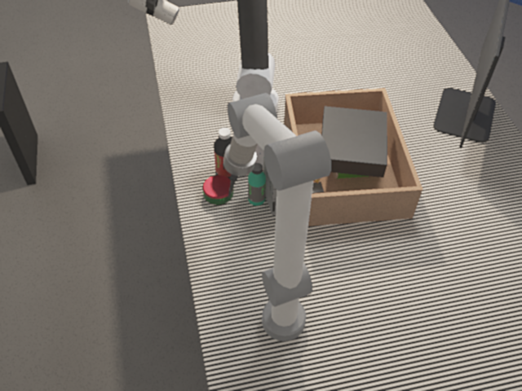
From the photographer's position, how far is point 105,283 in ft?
7.332

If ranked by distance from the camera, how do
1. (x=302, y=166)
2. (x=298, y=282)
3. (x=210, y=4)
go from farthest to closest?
(x=210, y=4) > (x=298, y=282) > (x=302, y=166)

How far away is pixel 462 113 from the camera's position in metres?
1.788

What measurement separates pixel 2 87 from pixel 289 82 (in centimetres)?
121.5

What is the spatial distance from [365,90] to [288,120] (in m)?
0.252

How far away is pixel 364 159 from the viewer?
1.489 metres

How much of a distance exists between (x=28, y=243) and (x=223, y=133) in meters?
1.263

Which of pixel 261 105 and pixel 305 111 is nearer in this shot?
pixel 261 105

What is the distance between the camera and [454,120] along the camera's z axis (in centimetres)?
176.5

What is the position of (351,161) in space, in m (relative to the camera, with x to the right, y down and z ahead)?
(0.238, -0.088, 1.486)

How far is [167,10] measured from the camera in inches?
61.17

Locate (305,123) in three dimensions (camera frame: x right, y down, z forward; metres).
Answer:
(0.137, -0.223, 1.756)

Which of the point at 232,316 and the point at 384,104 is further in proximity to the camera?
the point at 384,104

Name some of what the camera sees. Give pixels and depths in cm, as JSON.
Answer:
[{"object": "can", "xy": [217, 190], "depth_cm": 154.2}, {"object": "monitor", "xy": [459, 98], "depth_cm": 183.3}]

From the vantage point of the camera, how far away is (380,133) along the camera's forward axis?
1.543m

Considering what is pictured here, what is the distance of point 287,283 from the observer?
1142mm

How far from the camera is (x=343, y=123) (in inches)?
61.64

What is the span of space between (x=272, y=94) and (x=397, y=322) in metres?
0.822
